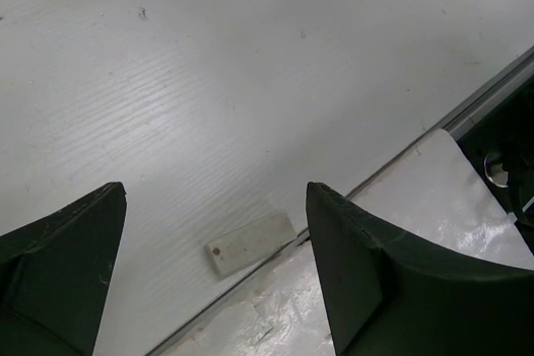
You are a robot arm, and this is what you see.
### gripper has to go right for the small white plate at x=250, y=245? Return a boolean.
true

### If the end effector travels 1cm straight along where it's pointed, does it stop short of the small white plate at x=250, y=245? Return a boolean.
true

